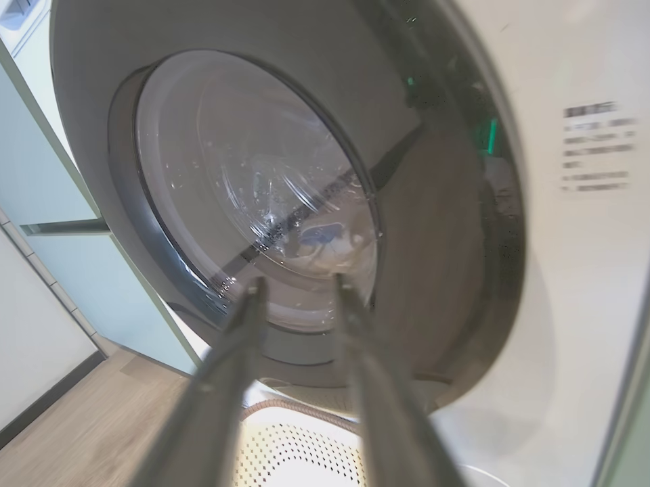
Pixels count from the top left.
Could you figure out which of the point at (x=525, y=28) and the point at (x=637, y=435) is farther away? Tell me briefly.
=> The more distant is the point at (x=637, y=435).
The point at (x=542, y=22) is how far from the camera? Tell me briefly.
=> Roughly 13.6 centimeters.
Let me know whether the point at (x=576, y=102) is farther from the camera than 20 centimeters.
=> No
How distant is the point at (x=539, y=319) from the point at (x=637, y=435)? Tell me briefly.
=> Just about 11.2 centimeters.
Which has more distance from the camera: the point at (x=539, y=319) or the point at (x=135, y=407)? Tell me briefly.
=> The point at (x=135, y=407) is further away.
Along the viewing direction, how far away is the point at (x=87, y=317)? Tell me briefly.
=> Roughly 95.6 centimeters from the viewpoint.
